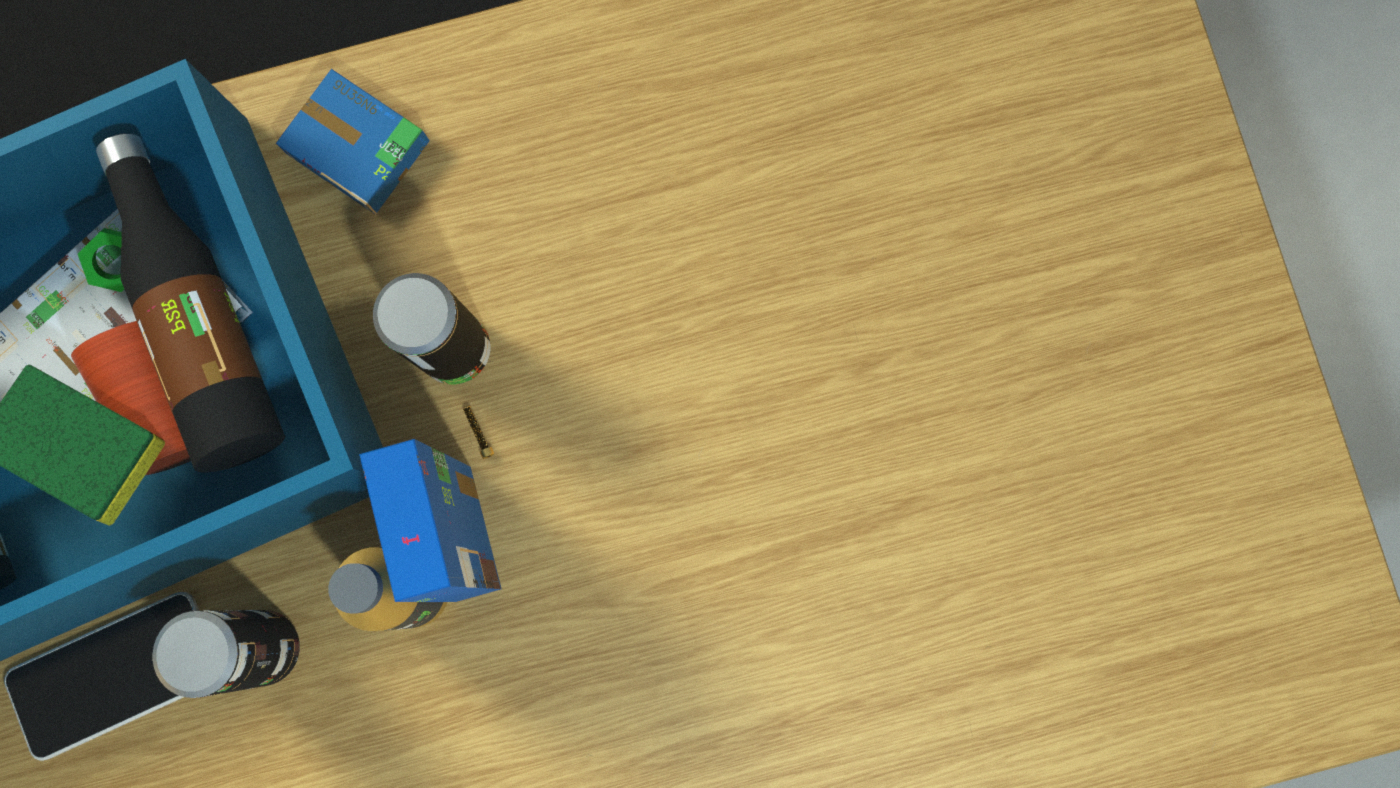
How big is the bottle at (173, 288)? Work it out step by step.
True size ~ 23.7 cm
Endpoints: (113, 136), (243, 463)
Apparent size = sqrt((243 - 113)**2 + (463 - 136)**2) = 352 px
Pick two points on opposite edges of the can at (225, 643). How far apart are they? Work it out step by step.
True size ~ 5.0 cm
Endpoints: (225, 610), (227, 692)
Apparent size = sqrt((227 - 225)**2 + (692 - 610)**2) = 82 px
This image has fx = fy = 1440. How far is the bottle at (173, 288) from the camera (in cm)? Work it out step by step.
Distance from the camera = focal length * true size / apparent size = 1440 * 23.7 / 352 = 97.0 cm
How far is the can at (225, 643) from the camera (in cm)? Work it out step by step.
Distance from the camera = focal length * true size / apparent size = 1440 * 5.0 / 82 = 87.8 cm
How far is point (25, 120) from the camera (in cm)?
165.2
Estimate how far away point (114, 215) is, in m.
1.04
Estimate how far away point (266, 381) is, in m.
1.04
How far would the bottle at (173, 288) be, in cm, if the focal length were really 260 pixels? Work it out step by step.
Distance from the camera = focal length * true size / apparent size = 260 * 23.7 / 352 = 17.5 cm
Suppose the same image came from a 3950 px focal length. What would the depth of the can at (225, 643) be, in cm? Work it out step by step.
Distance from the camera = focal length * true size / apparent size = 3950 * 5.0 / 82 = 240.9 cm
